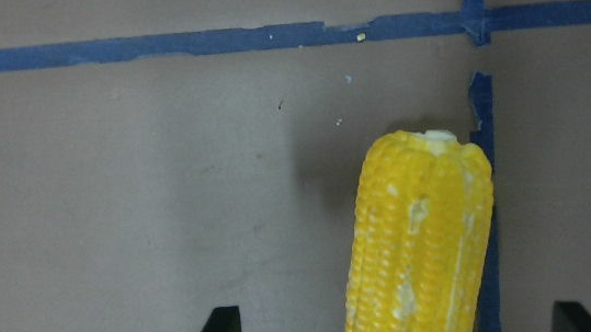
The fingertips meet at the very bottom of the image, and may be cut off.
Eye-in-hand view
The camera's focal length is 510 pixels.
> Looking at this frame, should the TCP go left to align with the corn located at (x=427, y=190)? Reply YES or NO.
NO
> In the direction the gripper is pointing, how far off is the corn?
11mm
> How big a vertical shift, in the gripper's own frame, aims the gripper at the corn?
38mm up
